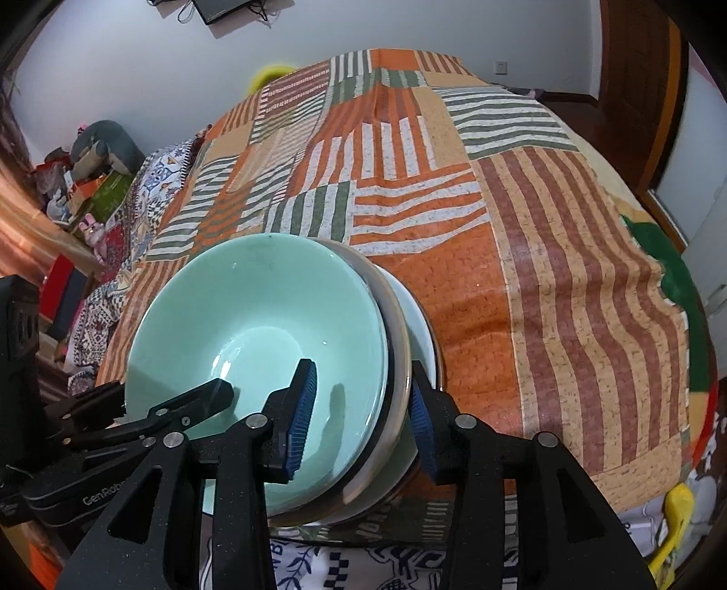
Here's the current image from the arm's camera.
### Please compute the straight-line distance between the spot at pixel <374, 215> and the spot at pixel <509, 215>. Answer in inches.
roughly 4.5 inches

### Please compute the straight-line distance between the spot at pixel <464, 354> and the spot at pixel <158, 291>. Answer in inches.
roughly 17.4 inches

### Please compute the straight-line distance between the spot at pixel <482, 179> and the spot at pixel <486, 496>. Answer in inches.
roughly 9.0 inches

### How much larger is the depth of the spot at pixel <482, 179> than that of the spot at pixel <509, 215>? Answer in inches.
roughly 1.2 inches

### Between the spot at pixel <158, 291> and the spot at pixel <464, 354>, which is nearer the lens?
the spot at pixel <464, 354>

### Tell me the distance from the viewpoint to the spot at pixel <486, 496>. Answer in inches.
roughly 1.8 inches

